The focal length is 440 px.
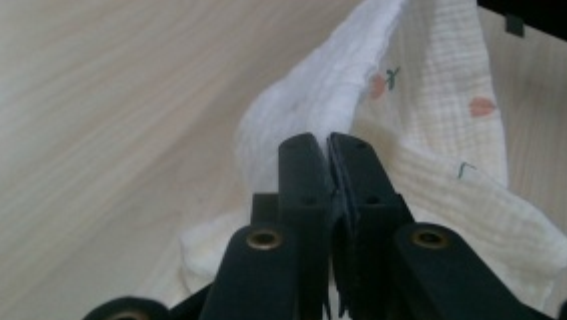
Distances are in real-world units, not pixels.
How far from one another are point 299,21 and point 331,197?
34.0cm

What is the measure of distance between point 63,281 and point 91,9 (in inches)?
9.35

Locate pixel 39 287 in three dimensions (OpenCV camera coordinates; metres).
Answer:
(-0.112, 0.058, 0.199)

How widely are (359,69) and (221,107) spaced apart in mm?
156

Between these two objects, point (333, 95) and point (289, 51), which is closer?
point (333, 95)

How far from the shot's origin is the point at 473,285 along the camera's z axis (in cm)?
6.2

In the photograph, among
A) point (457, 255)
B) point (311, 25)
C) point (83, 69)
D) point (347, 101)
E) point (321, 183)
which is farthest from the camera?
point (311, 25)

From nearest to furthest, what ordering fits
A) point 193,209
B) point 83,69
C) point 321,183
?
point 321,183, point 193,209, point 83,69

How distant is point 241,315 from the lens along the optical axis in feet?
0.187

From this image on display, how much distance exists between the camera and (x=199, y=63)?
32.9cm

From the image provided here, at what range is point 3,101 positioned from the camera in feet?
0.871

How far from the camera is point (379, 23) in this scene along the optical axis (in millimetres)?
180

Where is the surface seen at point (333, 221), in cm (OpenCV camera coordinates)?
(1.0, 1.2, 8.6)

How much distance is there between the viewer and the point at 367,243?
0.260 ft

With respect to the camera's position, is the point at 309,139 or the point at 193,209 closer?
the point at 309,139

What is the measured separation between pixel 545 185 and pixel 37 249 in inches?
12.95

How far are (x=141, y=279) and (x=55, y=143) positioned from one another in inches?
4.06

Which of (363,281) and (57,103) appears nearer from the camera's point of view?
(363,281)

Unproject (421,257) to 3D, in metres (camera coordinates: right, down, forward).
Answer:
(0.021, 0.015, 0.068)

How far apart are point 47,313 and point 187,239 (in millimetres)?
71

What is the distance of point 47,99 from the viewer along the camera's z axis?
27.4 centimetres

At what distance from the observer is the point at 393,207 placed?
0.079m

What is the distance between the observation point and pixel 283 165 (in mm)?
96
